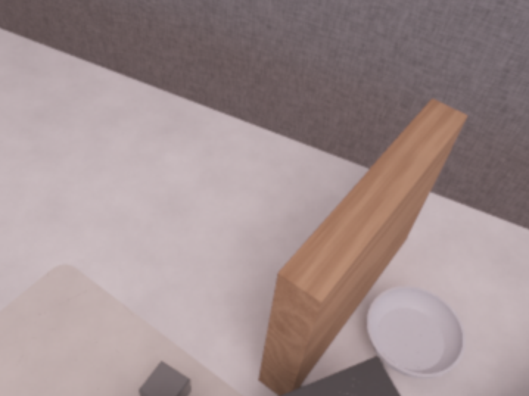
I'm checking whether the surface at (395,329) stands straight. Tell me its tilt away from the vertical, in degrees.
90°.
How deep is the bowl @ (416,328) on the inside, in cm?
1.7 cm.
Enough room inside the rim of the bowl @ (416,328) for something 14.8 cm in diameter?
No.
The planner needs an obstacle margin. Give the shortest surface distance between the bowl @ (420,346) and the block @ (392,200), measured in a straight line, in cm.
1.0 cm.
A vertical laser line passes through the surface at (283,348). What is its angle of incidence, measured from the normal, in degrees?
90°.
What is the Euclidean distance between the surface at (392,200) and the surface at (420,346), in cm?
17.3 cm.
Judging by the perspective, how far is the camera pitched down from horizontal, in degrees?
49°.
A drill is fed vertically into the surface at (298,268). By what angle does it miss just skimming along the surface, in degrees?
90°.
